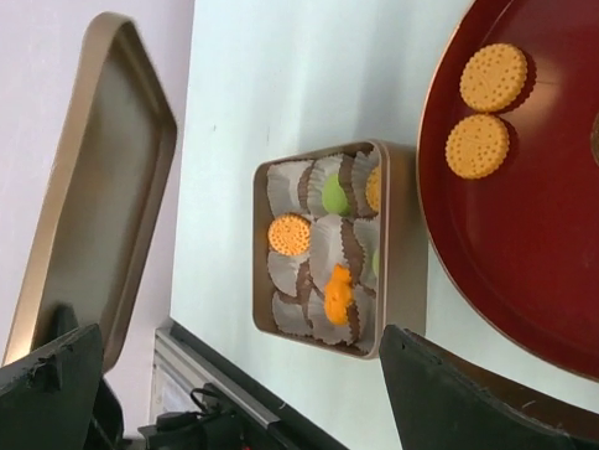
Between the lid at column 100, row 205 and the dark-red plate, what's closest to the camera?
The lid.
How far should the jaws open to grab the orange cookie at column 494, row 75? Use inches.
1.8 inches.
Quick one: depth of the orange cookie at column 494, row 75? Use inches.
13.6 inches.
